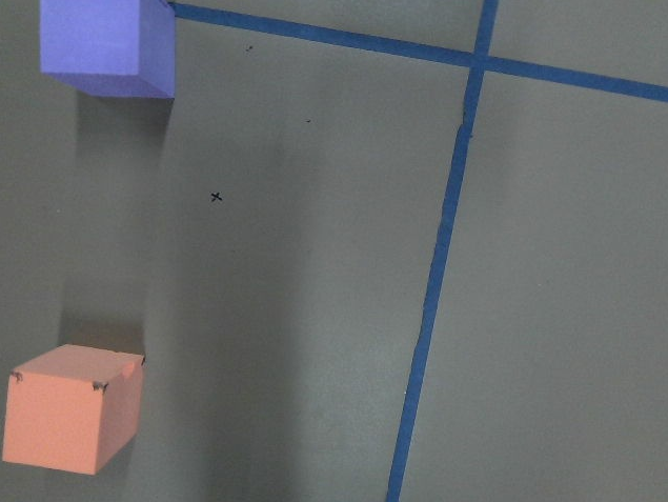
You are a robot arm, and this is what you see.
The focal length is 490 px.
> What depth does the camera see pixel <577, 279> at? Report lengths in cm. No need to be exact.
35 cm from the camera.
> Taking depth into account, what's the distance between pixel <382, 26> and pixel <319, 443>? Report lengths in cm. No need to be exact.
I get 30 cm.
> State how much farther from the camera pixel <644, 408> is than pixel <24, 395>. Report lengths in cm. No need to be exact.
By about 5 cm.
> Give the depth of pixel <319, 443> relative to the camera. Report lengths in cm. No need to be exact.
Close to 36 cm.
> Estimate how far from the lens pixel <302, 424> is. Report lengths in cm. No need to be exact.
It's roughly 36 cm from the lens.
